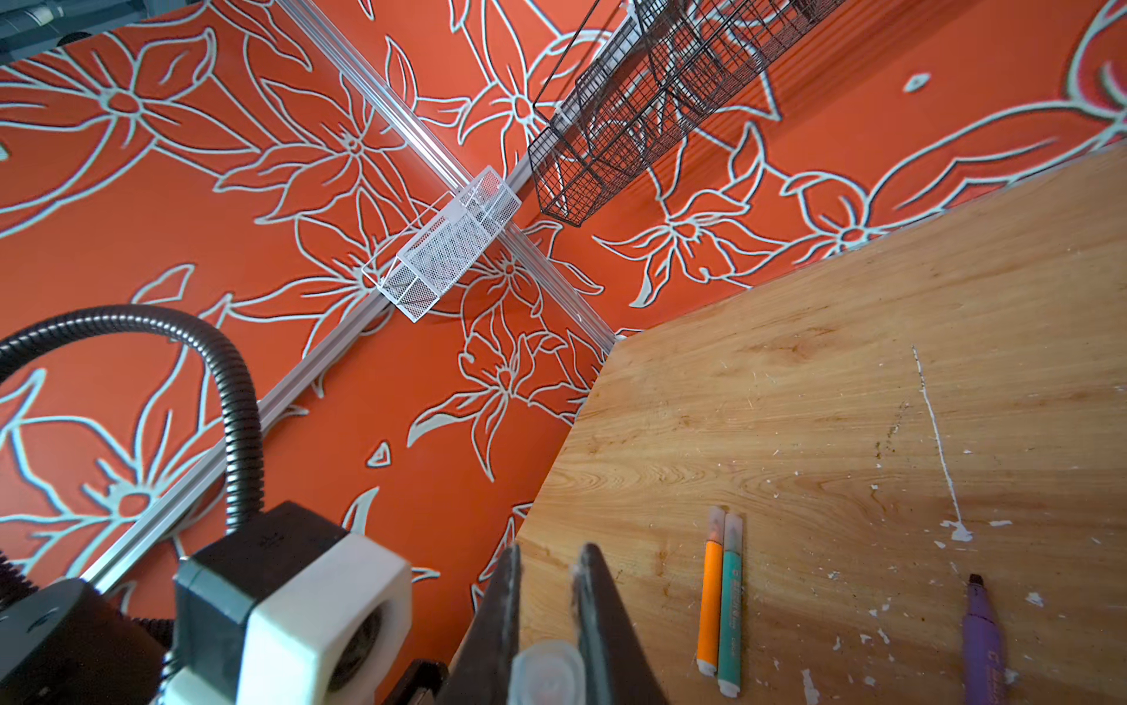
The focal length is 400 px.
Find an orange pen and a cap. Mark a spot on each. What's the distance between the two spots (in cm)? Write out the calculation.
Orange pen: pixel (714, 549), depth ≈ 37.2 cm
Cap: pixel (546, 681), depth ≈ 6.4 cm
Offset in the image plane ≈ 20.4 cm
Depth offset = 37.2 − 6.4 = 30.8 cm
Total distance = √(offset in the image plane² + depth offset²) = √(20.4² + 30.8²) = 36.9 cm
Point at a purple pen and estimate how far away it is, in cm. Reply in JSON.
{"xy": [984, 659], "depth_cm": 21.2}
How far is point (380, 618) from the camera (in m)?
0.100
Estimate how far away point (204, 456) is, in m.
0.507
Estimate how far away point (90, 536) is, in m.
0.456
